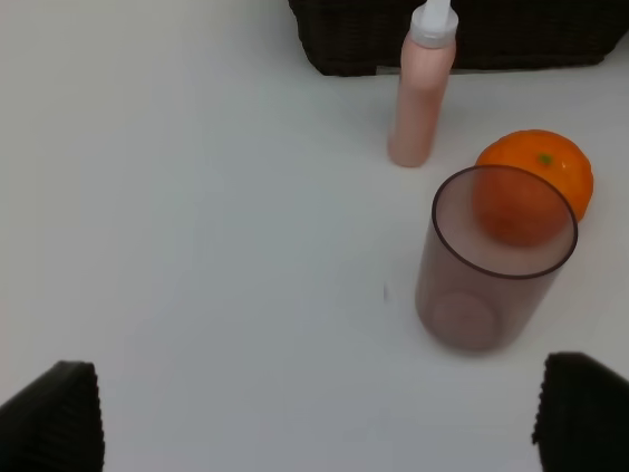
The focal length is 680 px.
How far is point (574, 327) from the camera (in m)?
0.413
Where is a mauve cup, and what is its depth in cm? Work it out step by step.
Location: (501, 240)
Edges: (479, 350), (515, 169)
Apparent size = √((515 − 479)² + (350 − 169)²) = 185 px
True size ≈ 10.5 cm
Depth = focal length × true size ÷ apparent size = 680 × 10.5 ÷ 185 = 38.6 cm
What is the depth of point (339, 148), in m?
0.497
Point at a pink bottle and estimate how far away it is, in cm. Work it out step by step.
Location: (429, 42)
Edges: (400, 75), (446, 84)
Apparent size = √((446 − 400)² + (84 − 75)²) = 47 px
True size ≈ 3.0 cm
Depth = focal length × true size ÷ apparent size = 680 × 3.0 ÷ 47 = 43.4 cm
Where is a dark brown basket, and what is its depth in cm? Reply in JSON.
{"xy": [555, 13], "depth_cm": 48.6}
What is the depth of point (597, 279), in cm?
43.3
